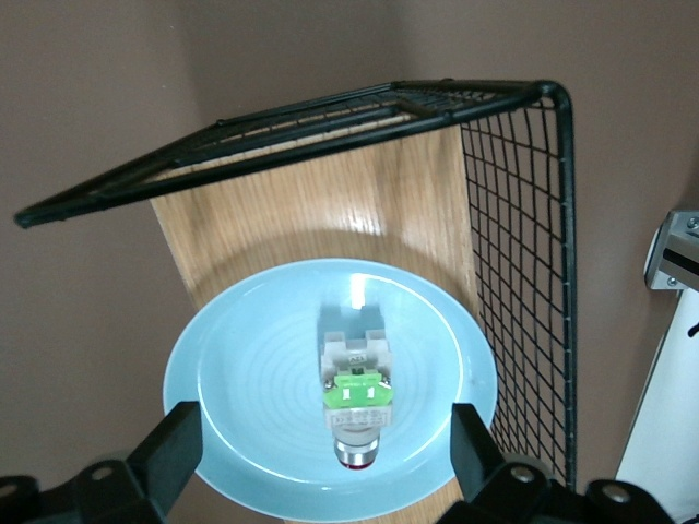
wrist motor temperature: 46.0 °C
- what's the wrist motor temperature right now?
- the wrist motor is at 46.0 °c.
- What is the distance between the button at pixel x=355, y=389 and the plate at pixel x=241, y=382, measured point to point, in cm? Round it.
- 7 centimetres.
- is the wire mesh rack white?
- no, the wire mesh rack is black.
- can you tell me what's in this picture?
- a small grey and green electrical part sits in a round, shiny dish on a wooden surface, with a black wire mesh rack around it and dark gripper fingers at the bottom edge.
